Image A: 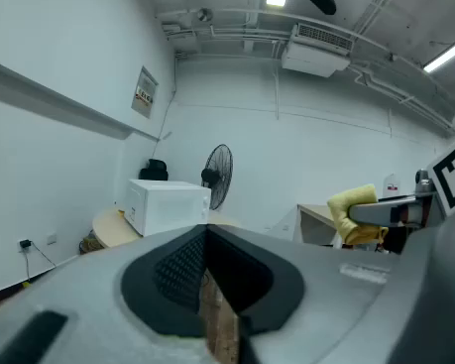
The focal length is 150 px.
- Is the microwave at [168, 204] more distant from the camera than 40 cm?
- yes
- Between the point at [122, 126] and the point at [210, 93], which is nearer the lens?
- the point at [122, 126]
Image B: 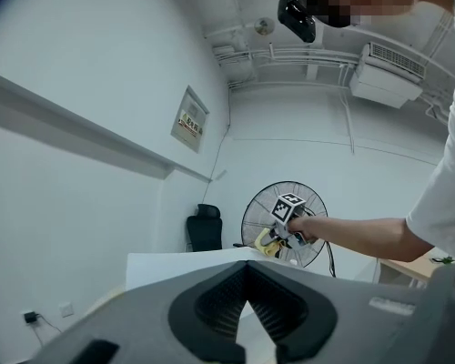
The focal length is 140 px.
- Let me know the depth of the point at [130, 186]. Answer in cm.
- approx. 96 cm
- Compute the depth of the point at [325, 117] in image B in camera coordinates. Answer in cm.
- approx. 156 cm
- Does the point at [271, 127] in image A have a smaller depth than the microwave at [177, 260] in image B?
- no
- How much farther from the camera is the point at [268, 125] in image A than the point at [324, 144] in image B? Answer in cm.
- 72 cm
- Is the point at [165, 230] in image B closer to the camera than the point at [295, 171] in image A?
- yes
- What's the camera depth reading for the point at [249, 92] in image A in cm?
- approx. 216 cm
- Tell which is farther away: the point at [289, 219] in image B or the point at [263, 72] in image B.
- the point at [263, 72] in image B
